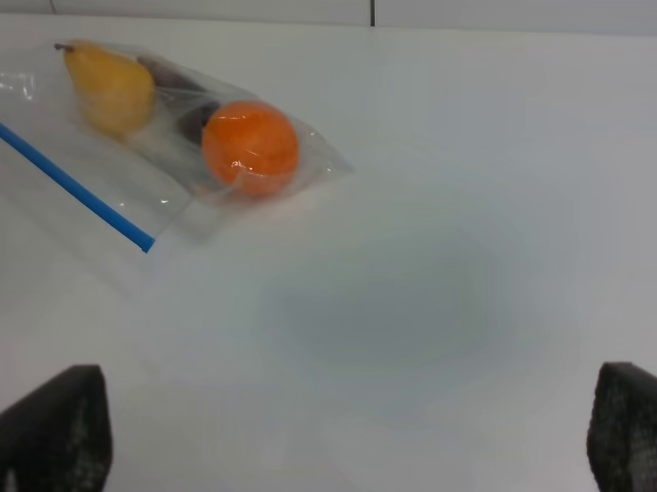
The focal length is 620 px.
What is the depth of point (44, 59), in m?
0.66
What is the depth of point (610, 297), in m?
0.42
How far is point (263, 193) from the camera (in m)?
0.50
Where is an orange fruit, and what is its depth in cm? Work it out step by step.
Position in the image: (248, 146)
Opposite edges: (209, 120), (294, 174)
Size in pixels = √((294 − 209)² + (174 − 120)²) = 101 px
Physical size ≈ 7.9 cm
Depth = focal length × physical size ÷ size in pixels = 620 × 7.9 ÷ 101 = 48.5 cm
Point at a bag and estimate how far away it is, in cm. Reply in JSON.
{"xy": [175, 132], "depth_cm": 56.3}
